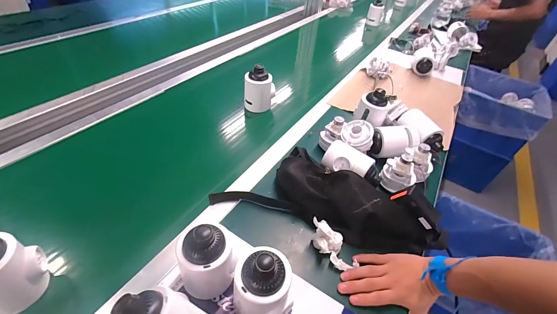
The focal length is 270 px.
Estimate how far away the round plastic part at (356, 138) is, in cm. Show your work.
Endpoints: (339, 135), (373, 135)
Physical span ≈ 7.9 cm
Span in the image = 373 - 339 = 34 px
Depth = focal length · physical span / span in the image = 270 · 7.9 / 34 = 62.7 cm
